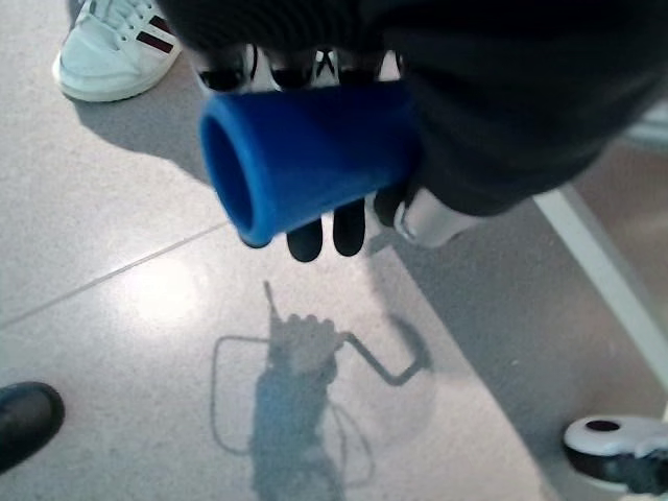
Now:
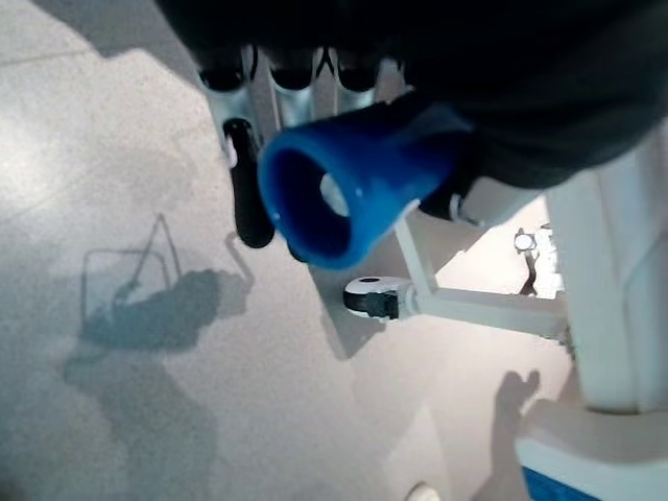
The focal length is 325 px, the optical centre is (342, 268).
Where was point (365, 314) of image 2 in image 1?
[620, 488]
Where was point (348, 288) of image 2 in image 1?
[572, 440]
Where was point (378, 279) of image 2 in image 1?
[615, 423]
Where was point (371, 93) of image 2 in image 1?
moved
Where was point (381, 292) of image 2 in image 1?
[644, 455]
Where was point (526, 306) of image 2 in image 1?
out of view
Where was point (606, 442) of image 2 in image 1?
out of view
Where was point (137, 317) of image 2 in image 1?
out of view
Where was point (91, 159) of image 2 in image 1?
[261, 324]
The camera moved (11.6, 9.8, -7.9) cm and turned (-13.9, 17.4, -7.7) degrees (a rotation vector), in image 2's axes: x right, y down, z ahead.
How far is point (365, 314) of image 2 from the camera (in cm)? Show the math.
Same point in image 1: (620, 488)
Lens distortion: small
Without the rotation = (620, 488) rotated by (13.9, -17.4, 7.7) degrees = (443, 384)
Shift in x = 443 - 365 = 78 px
Pixels from centre = 443 - 342 = 101 px
Depth = (focal length × move right - pixels from centre × move ahead) / shift = (325 × 11.6 - 101 × (-7.9)) / 78 = (3770 - (-797.9)) / 78 = 4567.9 / 78 = 58.6 cm
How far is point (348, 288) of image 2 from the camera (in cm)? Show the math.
Same point in image 1: (572, 440)
Lens distortion: small
Without the rotation = (572, 440) rotated by (13.9, -17.4, 7.7) degrees = (420, 351)
Shift in x = 420 - 348 = 72 px
Pixels from centre = 420 - 342 = 78 px
Depth = (focal length × move right - pixels from centre × move ahead) / shift = (325 × 11.6 - 78 × (-7.9)) / 72 = (3770 - (-616.2)) / 72 = 4386.2 / 72 = 60.9 cm
